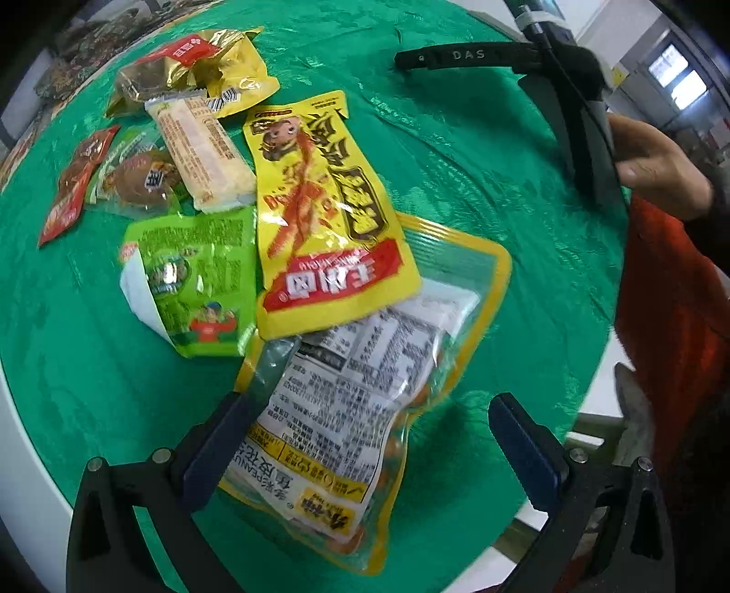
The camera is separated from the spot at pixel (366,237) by 12.4 centimetres.
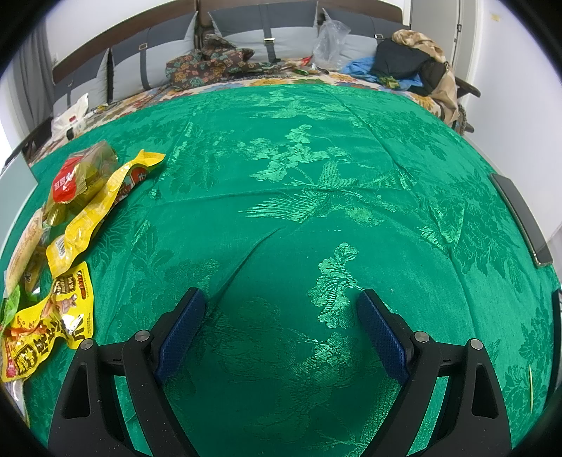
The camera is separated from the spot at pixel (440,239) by 13.3 centimetres.
